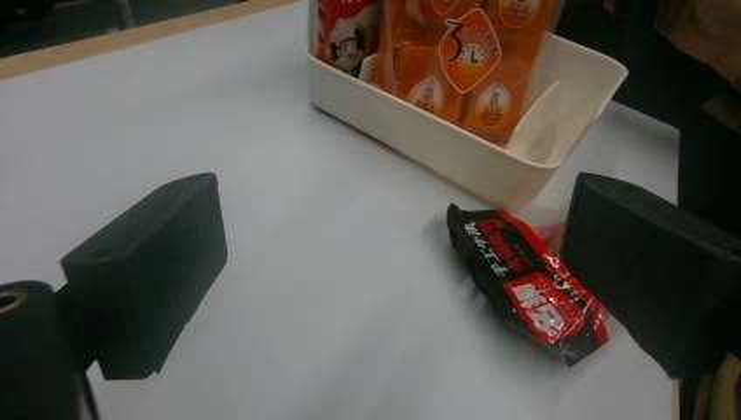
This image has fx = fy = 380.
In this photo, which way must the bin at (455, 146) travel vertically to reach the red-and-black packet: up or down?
down
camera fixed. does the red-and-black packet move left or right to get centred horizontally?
left
